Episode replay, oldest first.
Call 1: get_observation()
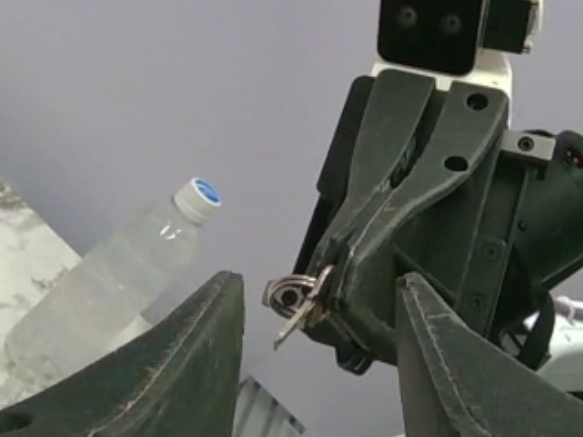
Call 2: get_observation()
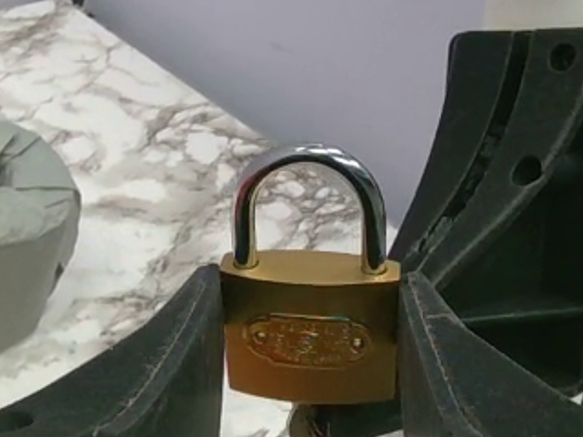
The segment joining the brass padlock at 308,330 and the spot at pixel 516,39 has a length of 10.8 cm.
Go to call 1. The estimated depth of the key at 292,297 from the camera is 17.5 cm.
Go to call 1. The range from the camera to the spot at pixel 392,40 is 28.4 cm.
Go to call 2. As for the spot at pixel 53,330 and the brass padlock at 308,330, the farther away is the spot at pixel 53,330.
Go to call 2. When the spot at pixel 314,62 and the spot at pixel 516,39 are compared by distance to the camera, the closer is the spot at pixel 516,39.
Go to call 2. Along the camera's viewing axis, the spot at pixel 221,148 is 72.9 cm out.
